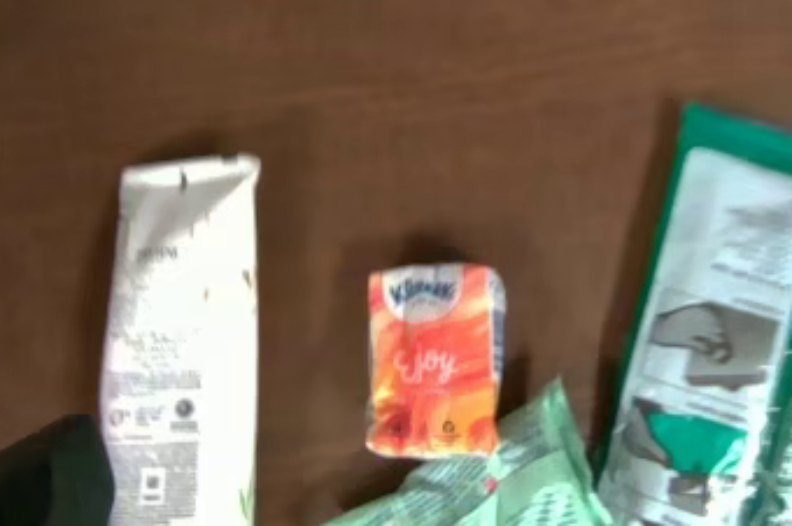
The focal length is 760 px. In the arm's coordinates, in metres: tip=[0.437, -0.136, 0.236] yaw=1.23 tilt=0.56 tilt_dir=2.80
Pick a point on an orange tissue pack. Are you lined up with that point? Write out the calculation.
Orange tissue pack: pixel (436, 306)
Where the gripper would land: (486, 318)
Gap right in the image ≈ -0.021 m
Gap up in the image ≈ 0.005 m
Image right, in the arm's axes = (cos(yaw), sin(yaw)) = (cos(1.23), sin(1.23)) = (0.334, 0.942)
Image up, in the arm's axes = (-sin(yaw), cos(yaw)) = (-0.942, 0.334)
Move = gap right × image right + gap up × image up = -0.021 × (0.334, 0.942) + 0.005 × (-0.942, 0.334) = (-0.012, -0.018) m
New position = tip + move = (0.437, -0.136) + (-0.012, -0.018) = (0.425, -0.154) m
Distance to move = √((-0.012)² + (-0.018)²) = 0.022 m
Lined up (within 0.02 m)? 0.022 ≥ 0.02, so no
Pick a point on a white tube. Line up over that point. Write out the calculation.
White tube: pixel (178, 387)
Where the gripper would land: (486, 318)
Gap right in the image ≈ -0.125 m
Gap up in the image ≈ -0.028 m
Image right, in the arm's axes = (cos(yaw), sin(yaw)) = (cos(1.23), sin(1.23)) = (0.334, 0.942)
Image up, in the arm's axes = (-sin(yaw), cos(yaw)) = (-0.942, 0.334)
Move = gap right × image right + gap up × image up = -0.125 × (0.334, 0.942) + (-0.028) × (-0.942, 0.334) = (-0.015, -0.127) m
New position = tip + move = (0.437, -0.136) + (-0.015, -0.127) = (0.422, -0.263) m
Distance to move = √((-0.015)² + (-0.127)²) = 0.128 m
Lined up before moving (within 0.02 m)? 0.128 ≥ 0.02, so no
